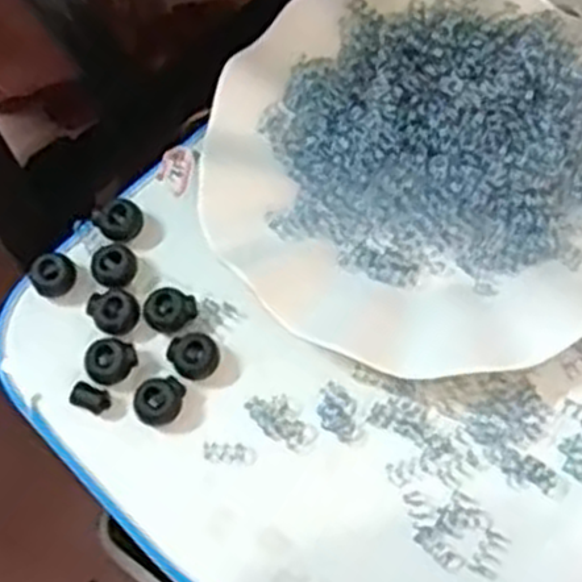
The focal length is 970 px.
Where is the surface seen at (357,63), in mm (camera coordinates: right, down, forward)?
(28, -97, 409)

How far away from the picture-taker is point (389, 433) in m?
0.37

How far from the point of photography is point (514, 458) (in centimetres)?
36.3

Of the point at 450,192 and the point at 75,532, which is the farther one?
the point at 75,532

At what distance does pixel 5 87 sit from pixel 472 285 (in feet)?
2.64

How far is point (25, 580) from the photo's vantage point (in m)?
1.00

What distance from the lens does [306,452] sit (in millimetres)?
369

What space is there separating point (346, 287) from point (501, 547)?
0.11 metres

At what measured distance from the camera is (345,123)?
1.297 feet

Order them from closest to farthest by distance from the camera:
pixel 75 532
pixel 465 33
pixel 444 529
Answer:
pixel 444 529, pixel 465 33, pixel 75 532

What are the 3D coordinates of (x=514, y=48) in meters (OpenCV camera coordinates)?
(0.093, -0.101, 0.395)

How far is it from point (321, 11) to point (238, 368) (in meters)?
0.16

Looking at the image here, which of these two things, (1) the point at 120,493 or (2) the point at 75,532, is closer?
(1) the point at 120,493

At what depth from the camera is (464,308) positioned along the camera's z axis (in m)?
0.38

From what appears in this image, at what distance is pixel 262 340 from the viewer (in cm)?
38.7

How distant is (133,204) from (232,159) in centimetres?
4.6

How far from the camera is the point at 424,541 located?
0.35 metres

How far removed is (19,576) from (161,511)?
0.70 metres

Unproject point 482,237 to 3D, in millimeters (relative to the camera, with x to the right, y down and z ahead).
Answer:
(77, -21, 385)

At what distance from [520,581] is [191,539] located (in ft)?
0.39

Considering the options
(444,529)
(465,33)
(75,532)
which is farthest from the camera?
(75,532)

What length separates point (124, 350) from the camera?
37.9 cm
